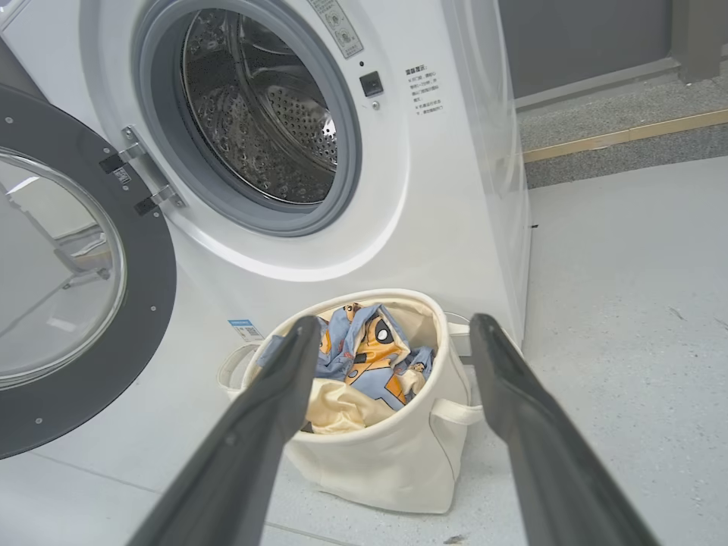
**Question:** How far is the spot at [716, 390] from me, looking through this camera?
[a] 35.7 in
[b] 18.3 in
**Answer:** b

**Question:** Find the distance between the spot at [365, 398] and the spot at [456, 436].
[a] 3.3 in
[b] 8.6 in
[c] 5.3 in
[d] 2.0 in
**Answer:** c

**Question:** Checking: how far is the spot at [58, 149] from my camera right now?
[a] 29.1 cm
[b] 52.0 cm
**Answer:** b

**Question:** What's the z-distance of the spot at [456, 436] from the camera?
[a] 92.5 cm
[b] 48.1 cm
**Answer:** b

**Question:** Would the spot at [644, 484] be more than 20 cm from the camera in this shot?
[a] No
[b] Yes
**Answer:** b

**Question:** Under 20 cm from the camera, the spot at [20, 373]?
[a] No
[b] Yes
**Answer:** a

